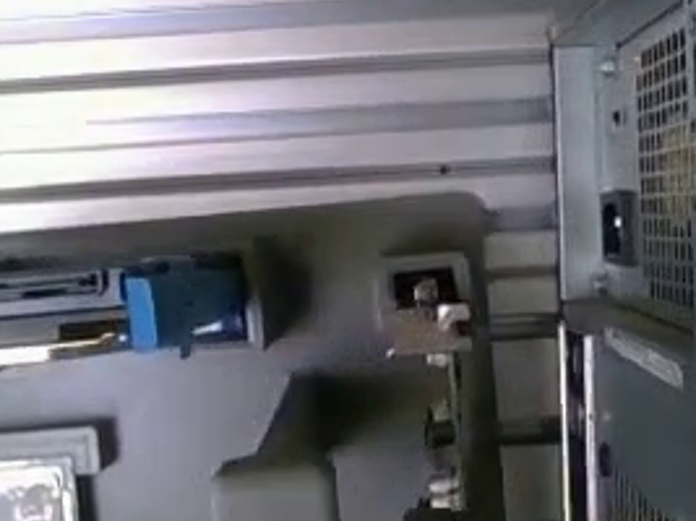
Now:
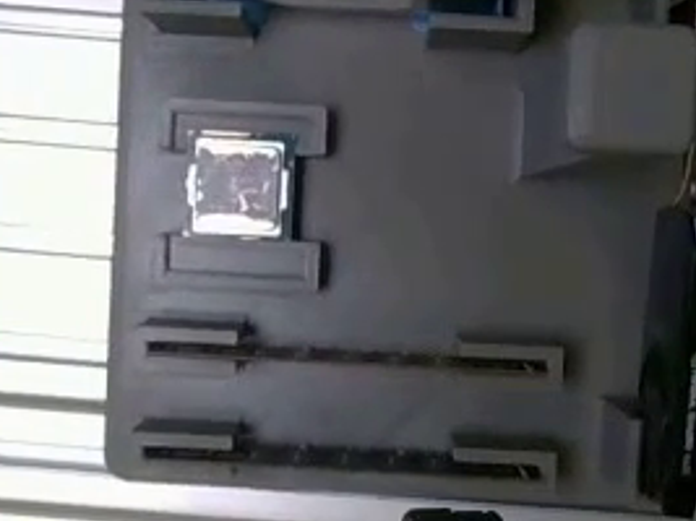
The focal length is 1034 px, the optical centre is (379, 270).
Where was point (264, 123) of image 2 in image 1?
[39, 450]
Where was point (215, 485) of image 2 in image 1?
out of view
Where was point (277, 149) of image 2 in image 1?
[55, 475]
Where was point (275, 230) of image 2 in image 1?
out of view
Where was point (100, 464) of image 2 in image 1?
out of view
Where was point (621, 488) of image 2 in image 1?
out of view
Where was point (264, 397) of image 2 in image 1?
out of view
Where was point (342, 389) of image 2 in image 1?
out of view
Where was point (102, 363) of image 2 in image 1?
out of view
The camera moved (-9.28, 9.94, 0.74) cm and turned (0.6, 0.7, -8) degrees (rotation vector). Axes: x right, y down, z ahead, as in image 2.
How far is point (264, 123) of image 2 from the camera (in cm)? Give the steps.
Same point in image 1: (39, 450)
Lens distortion: small
With the camera's turn undone = (39, 450) rotated by (-0.6, -0.7, 8) degrees = (2, 412)
Parallax in y = 412 - 123 = 289 px
Pixels from centre = 412 - 270 = 142 px
Depth = (focal length * move down - pixels from centre * move ahead) / parallax = (1034 * 9.94 - 142 * 0.74) / 289 = (10277.96 - 105.08) / 289 = 10172.88 / 289 = 35.2 cm
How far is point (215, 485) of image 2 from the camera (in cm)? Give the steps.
Same point in image 1: out of view, so can't triangulate
Estimated depth ≈ 37.0 cm
